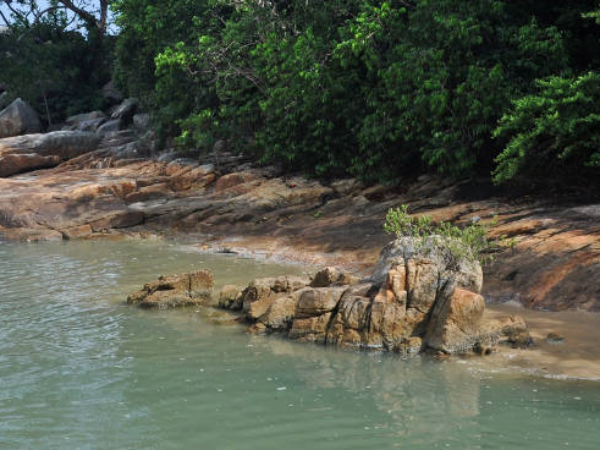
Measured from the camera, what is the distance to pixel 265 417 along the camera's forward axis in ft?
37.7

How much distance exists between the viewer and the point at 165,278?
16.9 meters

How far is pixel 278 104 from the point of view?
74.3ft

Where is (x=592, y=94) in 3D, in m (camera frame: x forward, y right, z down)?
(17.73, 4.71, -2.14)

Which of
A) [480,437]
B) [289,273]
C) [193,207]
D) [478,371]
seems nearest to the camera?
[480,437]

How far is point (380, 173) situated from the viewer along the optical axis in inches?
857

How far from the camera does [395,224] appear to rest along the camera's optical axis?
16.8 m

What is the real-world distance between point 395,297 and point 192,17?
582 inches

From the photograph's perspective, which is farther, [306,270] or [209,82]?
[209,82]

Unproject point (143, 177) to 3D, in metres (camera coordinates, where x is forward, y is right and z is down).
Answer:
(25.30, -3.80, -1.14)

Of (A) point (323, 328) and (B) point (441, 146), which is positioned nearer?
(A) point (323, 328)

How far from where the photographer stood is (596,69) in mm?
18869

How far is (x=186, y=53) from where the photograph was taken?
2489cm

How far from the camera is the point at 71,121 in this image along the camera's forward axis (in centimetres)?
3353

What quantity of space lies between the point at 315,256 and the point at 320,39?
4.92 metres

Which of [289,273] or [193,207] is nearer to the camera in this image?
[289,273]

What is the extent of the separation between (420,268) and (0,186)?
1447cm

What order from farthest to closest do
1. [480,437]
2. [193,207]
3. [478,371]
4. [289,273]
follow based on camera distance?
[193,207] > [289,273] > [478,371] > [480,437]

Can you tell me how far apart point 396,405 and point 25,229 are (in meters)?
13.3

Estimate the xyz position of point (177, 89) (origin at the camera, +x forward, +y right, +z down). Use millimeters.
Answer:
(26112, -3067, -3394)

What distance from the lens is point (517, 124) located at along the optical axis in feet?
57.7

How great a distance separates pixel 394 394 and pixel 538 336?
2.95 metres

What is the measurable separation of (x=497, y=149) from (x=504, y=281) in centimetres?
431
